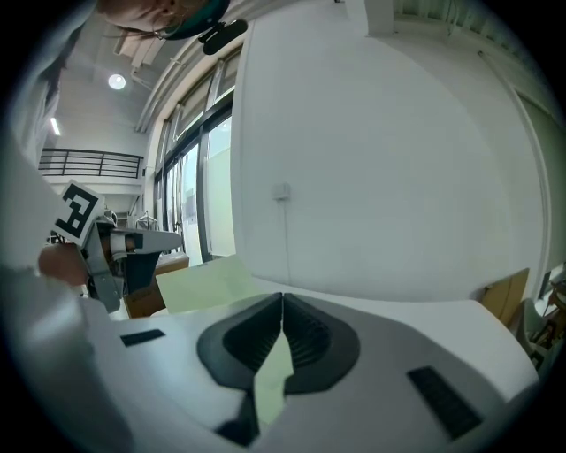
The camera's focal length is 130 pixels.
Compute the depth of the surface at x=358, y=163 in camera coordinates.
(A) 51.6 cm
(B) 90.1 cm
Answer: A
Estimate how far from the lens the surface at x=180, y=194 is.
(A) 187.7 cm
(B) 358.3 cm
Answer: A
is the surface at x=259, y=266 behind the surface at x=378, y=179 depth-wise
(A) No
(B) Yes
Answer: B
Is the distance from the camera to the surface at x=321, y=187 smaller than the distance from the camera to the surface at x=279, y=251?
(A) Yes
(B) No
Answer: A
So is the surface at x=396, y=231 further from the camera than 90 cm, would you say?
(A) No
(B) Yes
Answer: A
